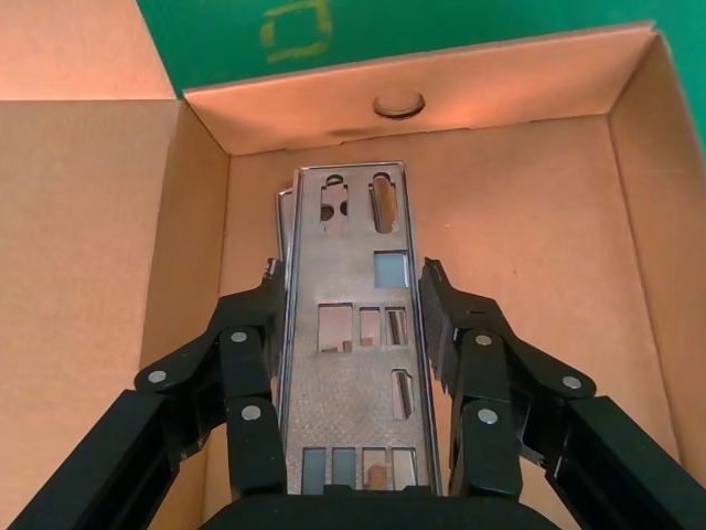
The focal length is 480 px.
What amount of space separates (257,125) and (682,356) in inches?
6.79

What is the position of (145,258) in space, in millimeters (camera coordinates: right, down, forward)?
(-67, -2, 151)

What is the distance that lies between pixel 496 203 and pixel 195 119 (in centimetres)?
12.3

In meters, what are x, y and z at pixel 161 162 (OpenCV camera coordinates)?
(-0.066, -0.035, 0.163)

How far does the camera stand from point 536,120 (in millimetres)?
204

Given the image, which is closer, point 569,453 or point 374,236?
point 569,453

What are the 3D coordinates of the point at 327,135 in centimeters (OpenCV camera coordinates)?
(-1.1, -5.4, 20.2)

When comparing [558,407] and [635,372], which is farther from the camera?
[635,372]

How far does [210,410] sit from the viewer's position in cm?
11.5

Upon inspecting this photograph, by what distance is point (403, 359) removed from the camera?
0.145 metres

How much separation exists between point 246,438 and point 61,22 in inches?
6.90

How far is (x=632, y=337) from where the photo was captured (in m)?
0.175

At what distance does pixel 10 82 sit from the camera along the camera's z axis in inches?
6.98

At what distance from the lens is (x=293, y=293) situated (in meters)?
0.159

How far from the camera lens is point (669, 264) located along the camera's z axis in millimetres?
165

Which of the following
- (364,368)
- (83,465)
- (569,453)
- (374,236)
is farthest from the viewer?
(374,236)

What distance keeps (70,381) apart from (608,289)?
0.186 m

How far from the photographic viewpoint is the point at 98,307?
146 mm

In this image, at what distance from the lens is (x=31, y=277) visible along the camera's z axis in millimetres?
152

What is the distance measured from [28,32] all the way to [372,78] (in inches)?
5.16

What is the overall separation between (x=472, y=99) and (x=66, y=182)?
0.152 m

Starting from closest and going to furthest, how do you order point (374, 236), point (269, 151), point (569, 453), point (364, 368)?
point (569, 453) < point (364, 368) < point (374, 236) < point (269, 151)
